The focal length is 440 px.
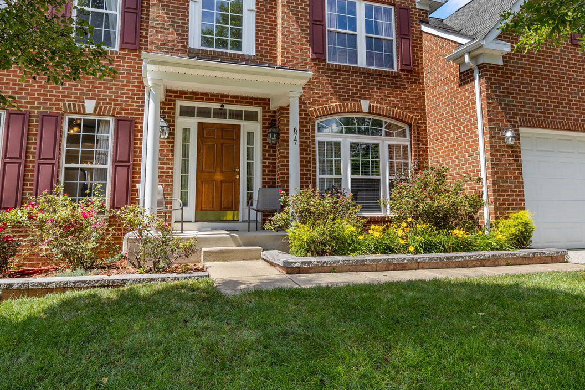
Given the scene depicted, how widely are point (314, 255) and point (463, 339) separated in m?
3.96

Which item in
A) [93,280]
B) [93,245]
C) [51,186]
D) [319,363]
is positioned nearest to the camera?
[319,363]

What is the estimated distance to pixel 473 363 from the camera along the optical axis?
3.16 meters

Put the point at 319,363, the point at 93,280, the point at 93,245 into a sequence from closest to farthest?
the point at 319,363 < the point at 93,280 < the point at 93,245

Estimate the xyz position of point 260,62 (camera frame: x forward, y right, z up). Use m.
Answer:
(9.34, -0.69, 2.95)

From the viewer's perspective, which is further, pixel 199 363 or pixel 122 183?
pixel 122 183

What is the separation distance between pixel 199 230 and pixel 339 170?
3.32m

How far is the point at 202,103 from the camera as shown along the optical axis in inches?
359

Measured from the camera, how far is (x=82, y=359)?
3363 mm

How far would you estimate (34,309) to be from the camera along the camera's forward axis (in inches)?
180

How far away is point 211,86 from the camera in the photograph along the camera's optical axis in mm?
8125

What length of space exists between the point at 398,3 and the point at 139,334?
9655 mm

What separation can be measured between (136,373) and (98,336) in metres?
0.86

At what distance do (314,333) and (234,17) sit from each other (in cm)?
773

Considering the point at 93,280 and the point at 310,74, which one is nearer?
the point at 93,280

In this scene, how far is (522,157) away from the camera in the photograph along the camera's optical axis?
9.08m

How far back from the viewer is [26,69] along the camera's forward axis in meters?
5.85

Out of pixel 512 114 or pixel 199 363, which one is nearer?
pixel 199 363

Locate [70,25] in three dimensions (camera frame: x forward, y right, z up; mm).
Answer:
(5367, -2803, 2155)

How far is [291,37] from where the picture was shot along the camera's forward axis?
946 centimetres

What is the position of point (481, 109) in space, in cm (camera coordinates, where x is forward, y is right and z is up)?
(867, 386, 178)

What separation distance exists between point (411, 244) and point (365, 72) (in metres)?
4.36

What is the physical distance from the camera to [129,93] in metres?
8.70
